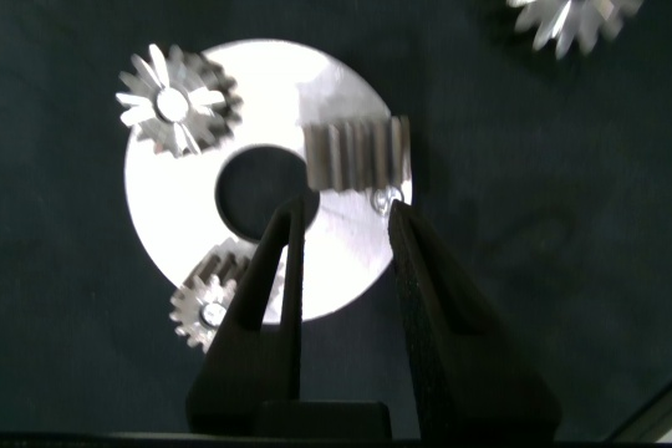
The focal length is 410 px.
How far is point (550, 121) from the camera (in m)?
0.186
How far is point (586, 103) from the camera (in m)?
0.184
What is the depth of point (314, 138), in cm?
15.1
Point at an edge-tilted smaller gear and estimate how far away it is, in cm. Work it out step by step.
Location: (178, 100)
Opposite edges: (130, 73), (226, 132)
Span in the image = sqrt((226 - 130)^2 + (132 - 73)^2) = 113 px
Real span: about 4.2 cm
Depth = focal length * real span / span in the image = 410 * 4.2 / 113 = 15.2 cm
